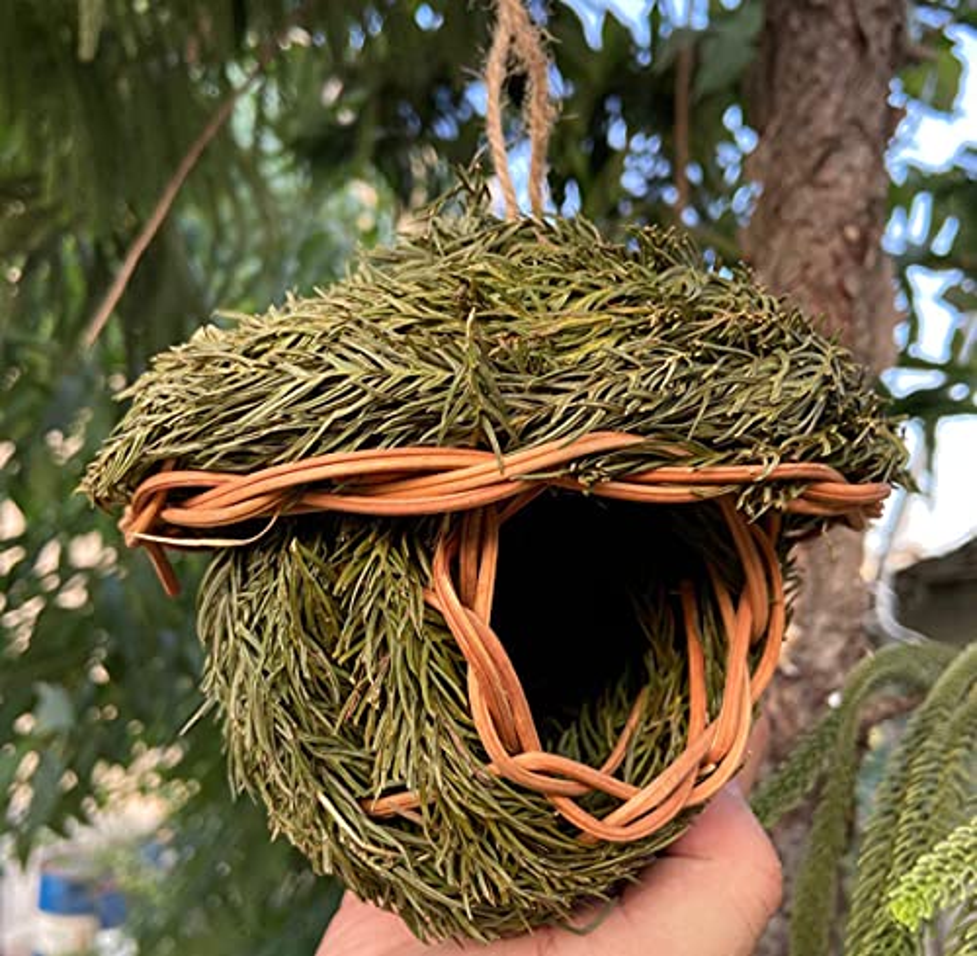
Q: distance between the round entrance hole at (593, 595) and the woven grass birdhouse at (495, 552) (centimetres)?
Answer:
7.3 centimetres.
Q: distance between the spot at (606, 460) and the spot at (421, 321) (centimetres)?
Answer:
4.3 centimetres.
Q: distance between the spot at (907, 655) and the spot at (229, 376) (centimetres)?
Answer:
17.1 centimetres.
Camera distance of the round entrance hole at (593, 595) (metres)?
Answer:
0.359 metres.
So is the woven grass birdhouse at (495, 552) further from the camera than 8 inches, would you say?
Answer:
Yes.
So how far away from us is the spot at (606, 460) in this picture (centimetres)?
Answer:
27.2 centimetres.
